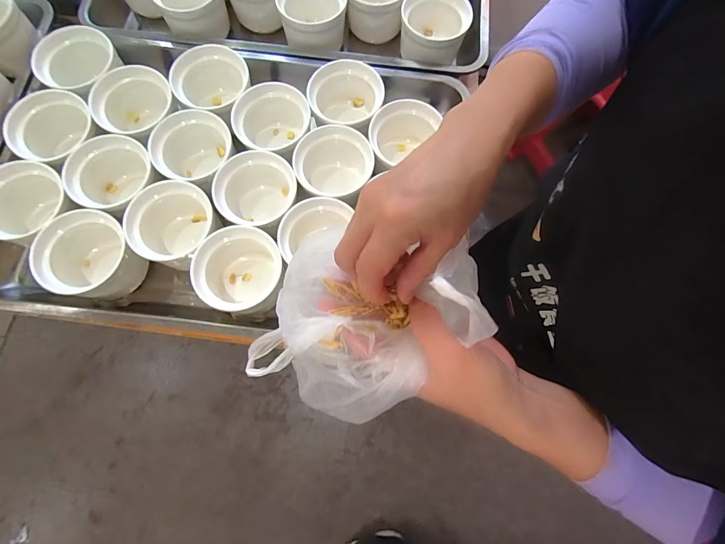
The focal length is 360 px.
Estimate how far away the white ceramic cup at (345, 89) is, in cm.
49.2
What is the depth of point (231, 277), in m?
0.39
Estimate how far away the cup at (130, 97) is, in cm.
47.8
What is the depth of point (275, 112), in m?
0.45
